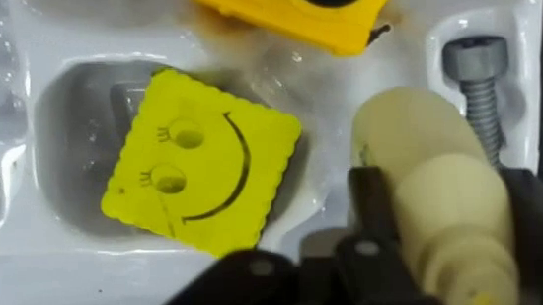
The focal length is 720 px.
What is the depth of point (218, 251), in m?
0.225
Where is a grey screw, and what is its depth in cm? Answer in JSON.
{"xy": [475, 55], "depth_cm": 22.6}
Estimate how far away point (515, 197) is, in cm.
15.6
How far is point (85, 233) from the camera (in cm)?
24.3
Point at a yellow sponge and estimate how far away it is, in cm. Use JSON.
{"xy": [207, 149], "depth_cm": 22.4}
